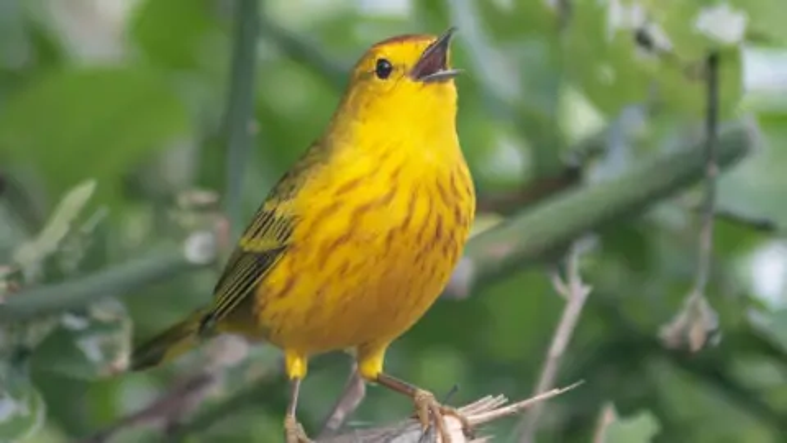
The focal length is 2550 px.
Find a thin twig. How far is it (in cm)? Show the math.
Location: (696, 302)
Opposite edges: (692, 348), (715, 53)
Size in the image = √((715 − 692)² + (348 − 53)²) = 296 px
True size ≈ 7.6 cm
Distance = focal length × true size / size in the image = 2550 × 7.6 / 296 = 65.5 cm
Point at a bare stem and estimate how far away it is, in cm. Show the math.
Location: (709, 176)
Opposite edges: (704, 292), (715, 53)
Size in the image = √((715 − 704)² + (292 − 53)²) = 239 px
True size ≈ 6.3 cm
Distance = focal length × true size / size in the image = 2550 × 6.3 / 239 = 67.2 cm
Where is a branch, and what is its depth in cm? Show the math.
Location: (587, 212)
Opposite edges: (443, 294), (755, 133)
Size in the image = √((755 − 443)² + (294 − 133)²) = 351 px
True size ≈ 9.3 cm
Distance = focal length × true size / size in the image = 2550 × 9.3 / 351 = 67.6 cm
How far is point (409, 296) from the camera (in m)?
0.622
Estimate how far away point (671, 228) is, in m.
0.773
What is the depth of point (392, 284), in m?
0.623
